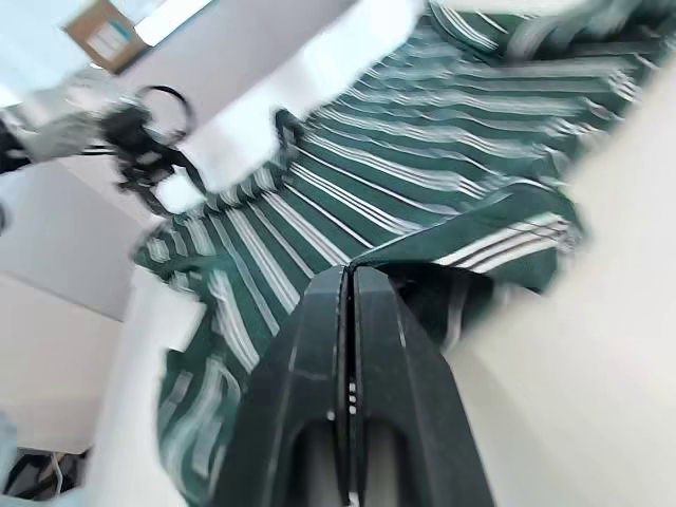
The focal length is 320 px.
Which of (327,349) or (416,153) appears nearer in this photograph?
(327,349)

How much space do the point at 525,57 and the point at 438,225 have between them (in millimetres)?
200

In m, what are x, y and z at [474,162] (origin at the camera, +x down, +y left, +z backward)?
(-0.062, -0.079, -0.189)

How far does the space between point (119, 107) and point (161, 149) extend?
0.049 m

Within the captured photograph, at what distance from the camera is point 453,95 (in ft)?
0.832

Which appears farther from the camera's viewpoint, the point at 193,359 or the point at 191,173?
the point at 191,173

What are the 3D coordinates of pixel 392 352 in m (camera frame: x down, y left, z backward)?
(0.016, -0.010, -0.061)

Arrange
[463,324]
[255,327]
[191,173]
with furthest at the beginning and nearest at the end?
[191,173] → [255,327] → [463,324]

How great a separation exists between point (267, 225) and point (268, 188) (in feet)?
0.212

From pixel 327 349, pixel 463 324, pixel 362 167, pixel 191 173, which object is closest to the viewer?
pixel 327 349

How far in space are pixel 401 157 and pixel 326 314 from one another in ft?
0.634

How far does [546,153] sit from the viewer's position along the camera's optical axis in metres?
0.162

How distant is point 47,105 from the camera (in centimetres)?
31.5

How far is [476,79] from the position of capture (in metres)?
0.250

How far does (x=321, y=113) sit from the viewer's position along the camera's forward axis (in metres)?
0.385

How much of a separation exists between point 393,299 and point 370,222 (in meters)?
0.132

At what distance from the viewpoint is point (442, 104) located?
0.255 meters

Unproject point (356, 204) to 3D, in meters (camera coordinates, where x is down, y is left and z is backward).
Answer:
(-0.044, -0.011, -0.223)

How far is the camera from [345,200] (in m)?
0.233

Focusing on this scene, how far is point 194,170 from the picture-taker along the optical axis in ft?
1.251

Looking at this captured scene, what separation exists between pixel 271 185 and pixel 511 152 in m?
0.213

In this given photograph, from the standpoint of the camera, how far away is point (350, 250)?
0.191m

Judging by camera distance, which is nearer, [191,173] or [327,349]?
[327,349]
